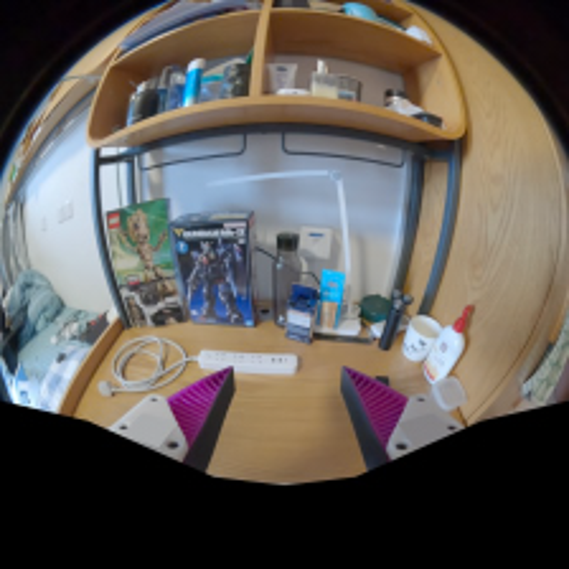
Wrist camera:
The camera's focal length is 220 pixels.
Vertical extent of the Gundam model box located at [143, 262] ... 34.5 centimeters
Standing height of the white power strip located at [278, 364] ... 2.7 centimeters
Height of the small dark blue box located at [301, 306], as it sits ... 13.4 centimeters
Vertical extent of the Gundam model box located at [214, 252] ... 30.4 centimeters
